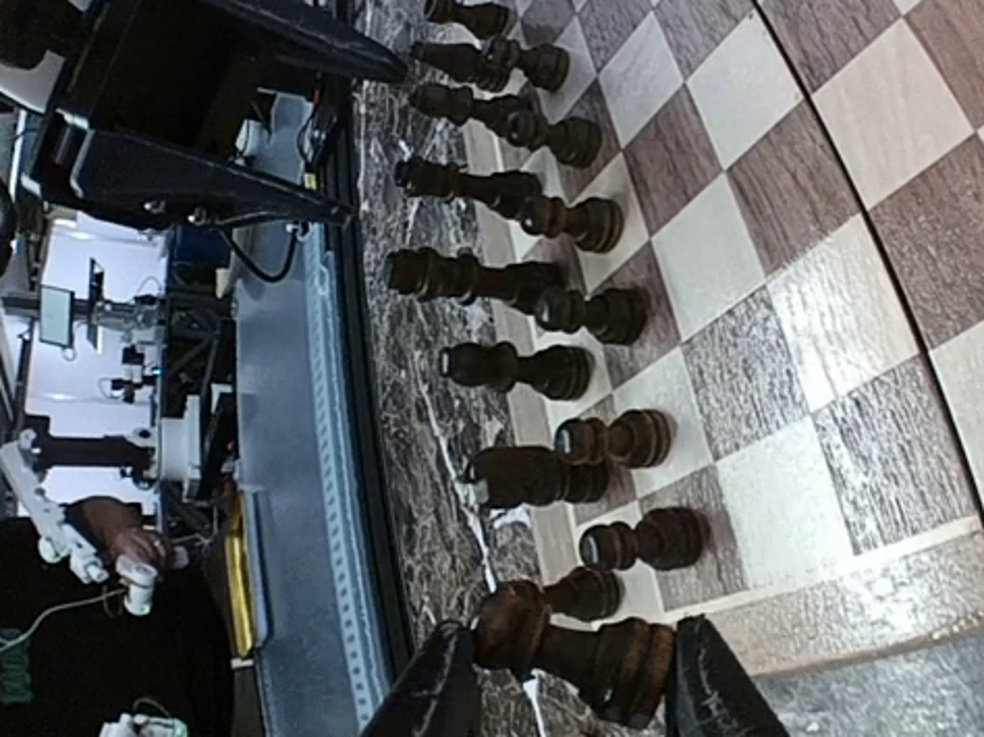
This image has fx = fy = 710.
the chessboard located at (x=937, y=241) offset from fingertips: 6.6 cm to the right, 4.4 cm up and 4.8 cm forward
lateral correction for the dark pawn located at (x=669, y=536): right
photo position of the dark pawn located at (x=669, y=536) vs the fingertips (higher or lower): higher
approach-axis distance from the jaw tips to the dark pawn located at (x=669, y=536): 5.5 cm
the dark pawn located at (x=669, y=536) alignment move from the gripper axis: 2.2 cm to the right and 3.2 cm down
